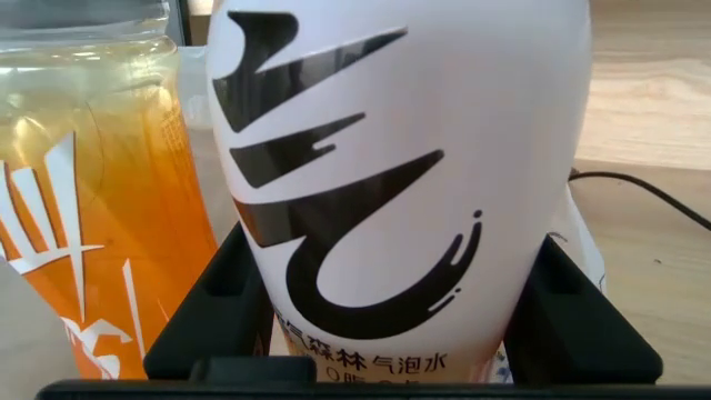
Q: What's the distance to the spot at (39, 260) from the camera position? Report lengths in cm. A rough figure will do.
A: 10cm
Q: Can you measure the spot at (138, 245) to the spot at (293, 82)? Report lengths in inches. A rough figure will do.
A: 4in
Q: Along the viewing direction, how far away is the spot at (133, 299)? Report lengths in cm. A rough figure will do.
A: 12cm
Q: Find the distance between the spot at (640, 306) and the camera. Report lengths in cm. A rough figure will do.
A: 21cm
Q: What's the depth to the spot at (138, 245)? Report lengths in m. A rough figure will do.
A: 0.12m
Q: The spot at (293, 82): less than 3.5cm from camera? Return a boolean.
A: False
